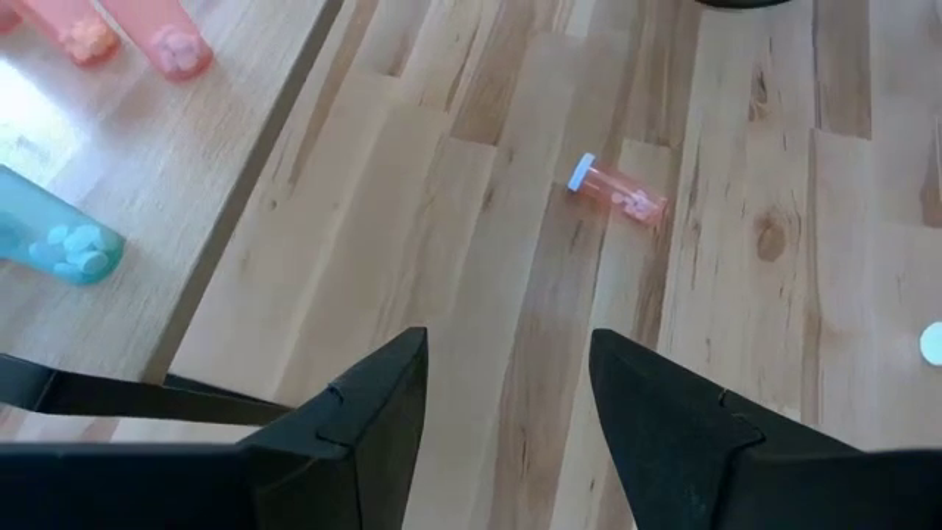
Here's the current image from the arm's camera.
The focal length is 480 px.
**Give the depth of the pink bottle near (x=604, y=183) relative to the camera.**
33.3 cm

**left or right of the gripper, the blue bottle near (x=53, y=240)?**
left

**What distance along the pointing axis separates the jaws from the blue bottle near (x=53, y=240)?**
5.2 cm

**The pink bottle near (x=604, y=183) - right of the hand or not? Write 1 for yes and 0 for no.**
1

